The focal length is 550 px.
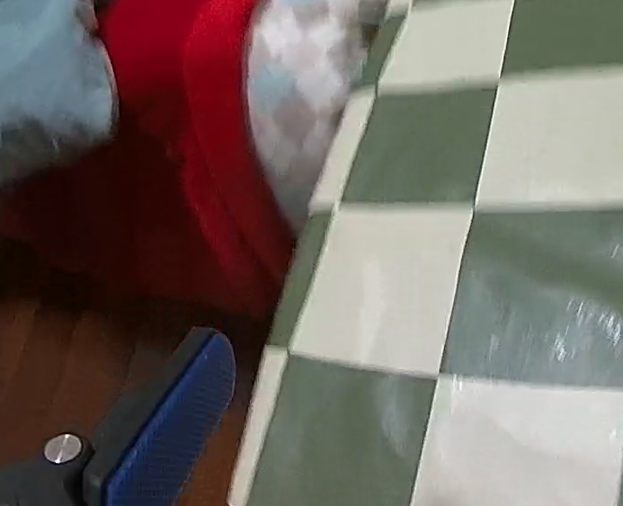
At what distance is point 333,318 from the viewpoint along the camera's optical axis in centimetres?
25.8

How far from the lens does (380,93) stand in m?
0.316

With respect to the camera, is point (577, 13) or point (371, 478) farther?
point (577, 13)

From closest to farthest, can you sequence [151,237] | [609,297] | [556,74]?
[609,297], [556,74], [151,237]

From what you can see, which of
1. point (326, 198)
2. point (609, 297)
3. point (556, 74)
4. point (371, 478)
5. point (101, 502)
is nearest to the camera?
point (101, 502)

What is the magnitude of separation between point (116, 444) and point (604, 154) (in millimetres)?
225

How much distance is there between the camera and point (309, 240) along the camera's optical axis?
29.0cm

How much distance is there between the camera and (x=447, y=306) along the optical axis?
0.228 m

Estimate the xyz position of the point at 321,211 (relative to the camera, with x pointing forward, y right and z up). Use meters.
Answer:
(0.296, 0.005, 0.022)

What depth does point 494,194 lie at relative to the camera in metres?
0.241

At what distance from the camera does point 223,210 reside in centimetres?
46.5

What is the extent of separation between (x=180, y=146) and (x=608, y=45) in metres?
0.329

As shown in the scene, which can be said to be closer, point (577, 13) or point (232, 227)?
point (577, 13)

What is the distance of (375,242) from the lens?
266mm

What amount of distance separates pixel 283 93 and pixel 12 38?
27.6cm

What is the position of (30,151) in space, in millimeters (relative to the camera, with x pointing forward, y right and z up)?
(436, -253, 76)

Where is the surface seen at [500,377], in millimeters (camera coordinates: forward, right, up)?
(201, 70, -50)

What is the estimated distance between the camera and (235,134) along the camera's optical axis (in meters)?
0.397

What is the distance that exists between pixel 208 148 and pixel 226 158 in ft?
0.058

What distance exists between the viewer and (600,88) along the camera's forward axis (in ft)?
0.768

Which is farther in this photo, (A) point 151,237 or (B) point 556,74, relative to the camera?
(A) point 151,237

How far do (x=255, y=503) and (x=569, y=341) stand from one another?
0.503ft

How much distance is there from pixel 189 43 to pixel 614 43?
29.7 centimetres
